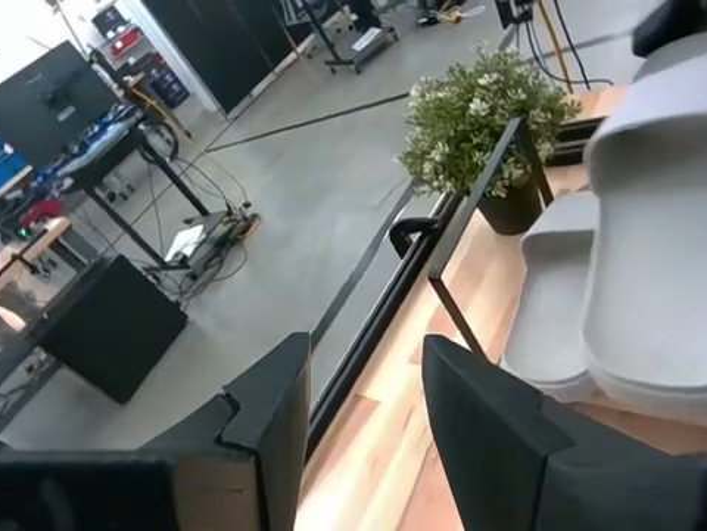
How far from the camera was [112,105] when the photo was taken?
2.67 m

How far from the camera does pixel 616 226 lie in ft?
0.93

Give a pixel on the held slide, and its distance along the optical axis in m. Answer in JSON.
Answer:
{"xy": [688, 252], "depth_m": 0.255}

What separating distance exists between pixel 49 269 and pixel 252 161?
1.99 meters

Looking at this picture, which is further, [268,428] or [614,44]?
[614,44]

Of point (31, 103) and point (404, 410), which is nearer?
point (404, 410)

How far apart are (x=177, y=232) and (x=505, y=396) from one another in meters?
3.66

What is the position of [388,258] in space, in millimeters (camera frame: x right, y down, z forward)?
(152, -29, 2160)

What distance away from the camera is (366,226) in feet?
8.03

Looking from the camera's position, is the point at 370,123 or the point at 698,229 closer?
the point at 698,229

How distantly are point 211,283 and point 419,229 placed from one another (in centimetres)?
244.1

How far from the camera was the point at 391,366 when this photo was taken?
556 millimetres

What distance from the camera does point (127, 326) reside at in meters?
2.43

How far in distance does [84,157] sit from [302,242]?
1346mm

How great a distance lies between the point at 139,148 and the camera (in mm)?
2787

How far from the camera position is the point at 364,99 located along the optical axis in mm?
3705

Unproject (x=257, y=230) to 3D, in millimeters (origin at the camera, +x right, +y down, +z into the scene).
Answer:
(-636, -226, 3106)

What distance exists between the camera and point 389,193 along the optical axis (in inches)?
100.30
